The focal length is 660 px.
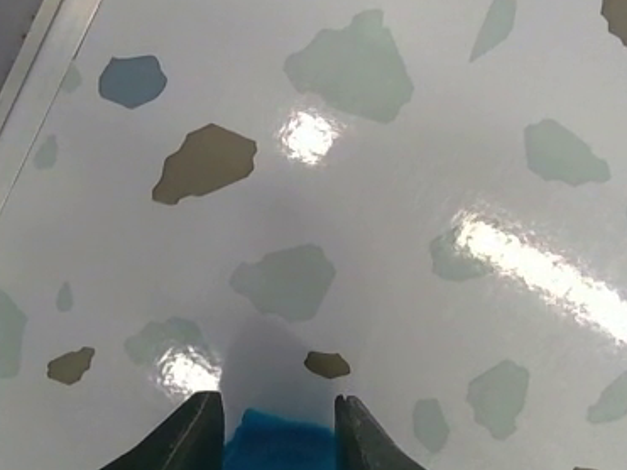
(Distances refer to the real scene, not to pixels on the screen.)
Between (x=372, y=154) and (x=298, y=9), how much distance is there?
3.6 cm

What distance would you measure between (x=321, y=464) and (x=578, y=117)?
10.0 cm

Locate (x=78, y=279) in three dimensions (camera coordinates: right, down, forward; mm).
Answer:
(-57, 11, 160)

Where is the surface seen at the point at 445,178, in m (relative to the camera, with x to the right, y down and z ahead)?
(0.030, -0.013, 0.153)

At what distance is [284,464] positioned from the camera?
0.157 m

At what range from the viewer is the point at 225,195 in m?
0.156

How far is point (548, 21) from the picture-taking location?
0.150m

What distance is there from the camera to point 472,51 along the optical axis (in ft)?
0.496

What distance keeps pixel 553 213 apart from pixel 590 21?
0.043 meters

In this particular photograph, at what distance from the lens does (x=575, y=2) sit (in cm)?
14.9

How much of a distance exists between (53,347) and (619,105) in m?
0.145

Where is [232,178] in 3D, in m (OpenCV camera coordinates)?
(-0.019, -0.013, 0.156)

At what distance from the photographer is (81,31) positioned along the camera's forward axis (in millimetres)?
156

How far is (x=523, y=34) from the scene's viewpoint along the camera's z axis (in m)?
0.150

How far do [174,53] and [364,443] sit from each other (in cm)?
9.9

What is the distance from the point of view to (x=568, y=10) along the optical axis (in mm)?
149

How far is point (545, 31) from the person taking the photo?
0.150 meters
